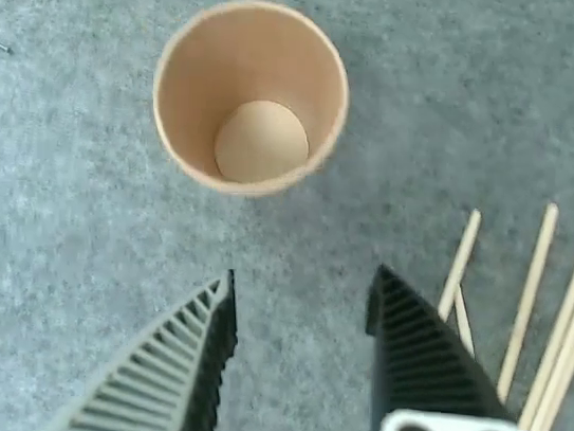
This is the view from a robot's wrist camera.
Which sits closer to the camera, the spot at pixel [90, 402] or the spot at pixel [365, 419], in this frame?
The spot at pixel [90, 402]
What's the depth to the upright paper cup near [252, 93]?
Roughly 26.6 centimeters
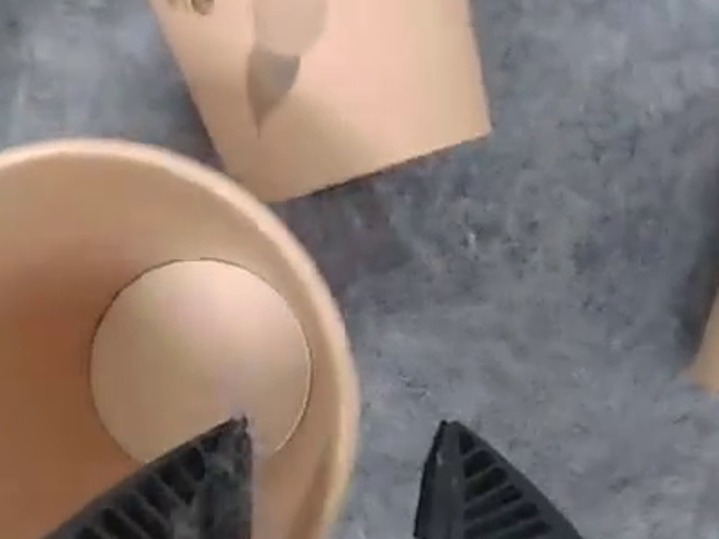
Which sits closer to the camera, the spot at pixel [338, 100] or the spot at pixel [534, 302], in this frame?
The spot at pixel [338, 100]
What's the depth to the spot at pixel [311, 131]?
Roughly 14.7 centimeters
